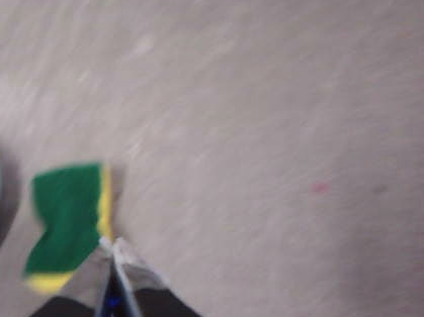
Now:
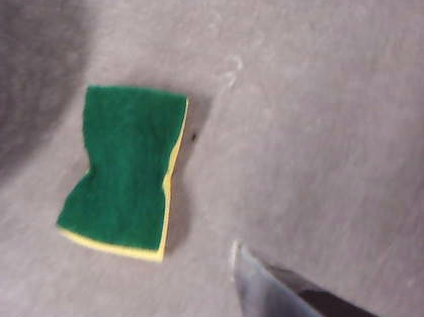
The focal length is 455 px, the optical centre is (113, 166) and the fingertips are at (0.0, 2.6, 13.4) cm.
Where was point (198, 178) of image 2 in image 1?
[129, 219]
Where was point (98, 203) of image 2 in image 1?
[51, 249]
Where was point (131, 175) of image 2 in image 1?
[71, 223]
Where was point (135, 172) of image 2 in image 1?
[73, 220]
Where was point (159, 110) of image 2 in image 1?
[83, 176]
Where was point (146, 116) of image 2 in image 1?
[75, 182]
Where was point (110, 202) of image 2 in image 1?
[59, 245]
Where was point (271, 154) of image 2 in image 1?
[173, 189]
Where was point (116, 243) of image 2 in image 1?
[67, 270]
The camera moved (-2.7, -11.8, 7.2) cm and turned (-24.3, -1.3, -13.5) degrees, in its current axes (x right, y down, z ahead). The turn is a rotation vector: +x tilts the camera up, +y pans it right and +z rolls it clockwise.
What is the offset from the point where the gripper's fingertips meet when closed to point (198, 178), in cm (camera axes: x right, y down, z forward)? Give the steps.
In image 1: (129, 219)
Lens distortion: small
Without the rotation = (129, 219) rotated by (24.3, 1.3, 13.5) degrees = (151, 27)
Disparity in y = 27 − 178 = -151 px
Pixels from centre = 27 − 166 = -139 px
Depth = (focal length × move down − pixels from centre × move ahead) ÷ disparity = (455 × (-11.8) − (-139) × 7.2) ÷ (-151) = (-5369 − (-1000.8)) ÷ (-151) = -4368.2 ÷ (-151) = 28.9 cm
Right of the camera = (x − centre x) × depth ÷ focal length = (198 − 113) × 28.9 ÷ 455 = 5.4 cm
Down from the camera = (y − centre y) × depth ÷ focal length = (178 − 166) × 28.9 ÷ 455 = 0.8 cm
Offset = (right, down, depth) − fingertips = (5.4, 0.8, 28.9) − (0.0, 2.6, 13.4) = (5.4, -1.8, 15.5) cm
Would the fingertips close on that exact spot? no
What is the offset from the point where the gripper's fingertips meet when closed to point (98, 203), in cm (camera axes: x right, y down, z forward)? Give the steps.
In image 1: (51, 249)
Lens distortion: small
Without the rotation = (51, 249) rotated by (24.3, 1.3, 13.5) degrees = (66, 39)
Disparity in y = 39 − 203 = -164 px
Pixels from centre = 39 − 166 = -127 px
Depth = (focal length × move down − pixels from centre × move ahead) ÷ disparity = (455 × (-11.8) − (-127) × 7.2) ÷ (-164) = (-5369 − (-914.4)) ÷ (-164) = -4454.6 ÷ (-164) = 27.2 cm
Right of the camera = (x − centre x) × depth ÷ focal length = (98 − 113) × 27.2 ÷ 455 = -0.9 cm
Down from the camera = (y − centre y) × depth ÷ focal length = (203 − 166) × 27.2 ÷ 455 = 2.2 cm
Offset = (right, down, depth) − fingertips = (-0.9, 2.2, 27.2) − (0.0, 2.6, 13.4) = (-0.9, -0.4, 13.8) cm
Would the fingertips close on that exact spot? no
